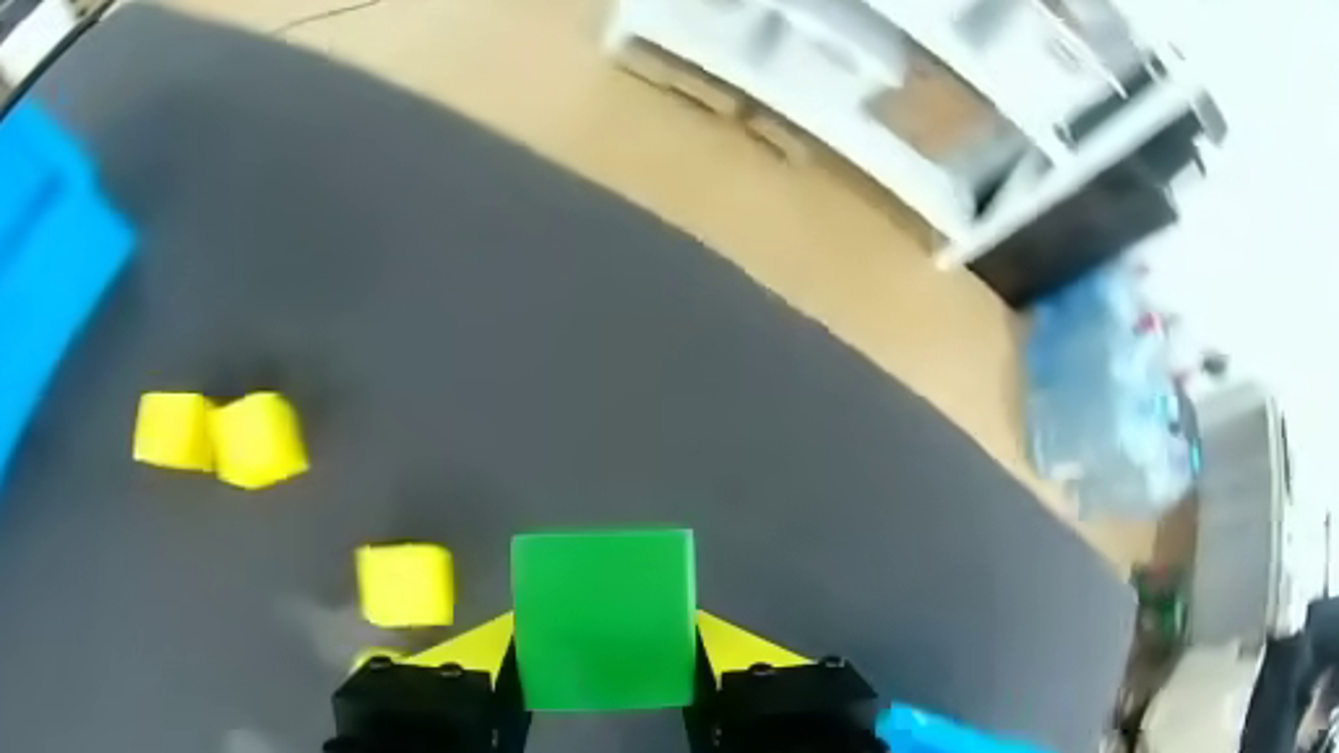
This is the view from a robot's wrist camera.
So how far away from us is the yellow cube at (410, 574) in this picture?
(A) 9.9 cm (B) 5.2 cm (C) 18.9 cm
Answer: C
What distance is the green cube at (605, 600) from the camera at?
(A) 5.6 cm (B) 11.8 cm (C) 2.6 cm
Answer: B
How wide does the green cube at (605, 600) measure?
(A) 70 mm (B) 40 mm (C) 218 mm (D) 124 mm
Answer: B
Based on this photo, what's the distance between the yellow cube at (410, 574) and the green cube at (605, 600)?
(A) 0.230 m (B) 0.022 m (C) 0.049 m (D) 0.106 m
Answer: D
